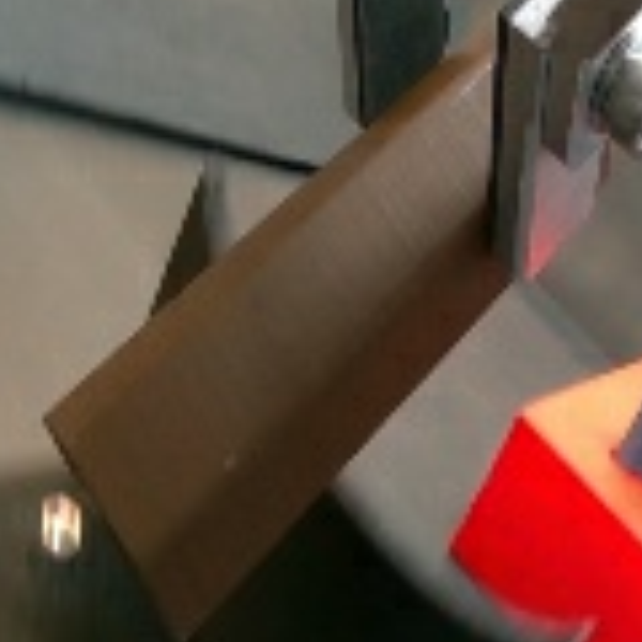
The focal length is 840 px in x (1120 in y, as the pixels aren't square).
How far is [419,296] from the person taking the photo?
0.136 m

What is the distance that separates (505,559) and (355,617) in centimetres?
12.6

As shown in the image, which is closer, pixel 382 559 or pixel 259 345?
pixel 259 345

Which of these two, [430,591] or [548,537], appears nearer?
[430,591]

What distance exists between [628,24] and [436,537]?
8.58 inches

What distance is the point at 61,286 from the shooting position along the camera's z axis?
0.949ft

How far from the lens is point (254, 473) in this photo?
127 millimetres

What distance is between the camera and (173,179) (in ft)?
1.293

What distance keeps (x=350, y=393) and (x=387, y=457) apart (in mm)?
193

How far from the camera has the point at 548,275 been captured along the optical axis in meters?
0.592

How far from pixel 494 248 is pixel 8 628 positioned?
0.383 feet

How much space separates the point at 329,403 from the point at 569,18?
0.056 m

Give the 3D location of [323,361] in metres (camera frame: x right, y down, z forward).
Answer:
(0.001, 0.005, 0.130)

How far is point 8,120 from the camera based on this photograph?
1.140 ft

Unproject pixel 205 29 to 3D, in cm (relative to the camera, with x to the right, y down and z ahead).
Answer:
(-5.8, -11.4, 44.3)

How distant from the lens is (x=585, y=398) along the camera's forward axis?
32.2 cm

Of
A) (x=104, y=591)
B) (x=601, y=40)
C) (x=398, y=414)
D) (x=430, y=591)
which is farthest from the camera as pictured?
(x=398, y=414)

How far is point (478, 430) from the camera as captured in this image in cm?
38.3

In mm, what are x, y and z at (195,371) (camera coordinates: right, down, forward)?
(-18, 6, 127)

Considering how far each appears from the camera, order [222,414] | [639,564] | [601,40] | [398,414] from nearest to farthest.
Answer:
[601,40]
[222,414]
[639,564]
[398,414]

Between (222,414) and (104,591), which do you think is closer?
(222,414)

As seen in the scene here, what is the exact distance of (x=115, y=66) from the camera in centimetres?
39.7

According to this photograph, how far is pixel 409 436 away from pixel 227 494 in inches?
8.86
